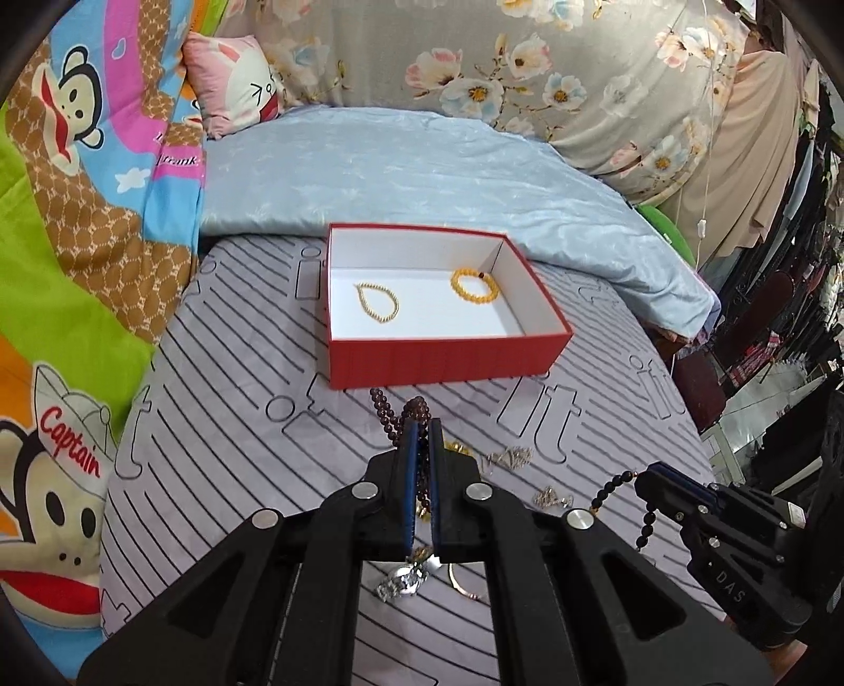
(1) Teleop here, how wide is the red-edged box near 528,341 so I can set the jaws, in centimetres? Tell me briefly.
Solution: Roughly 24.8 centimetres.
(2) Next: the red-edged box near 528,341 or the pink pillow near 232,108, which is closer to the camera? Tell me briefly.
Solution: The red-edged box is closest.
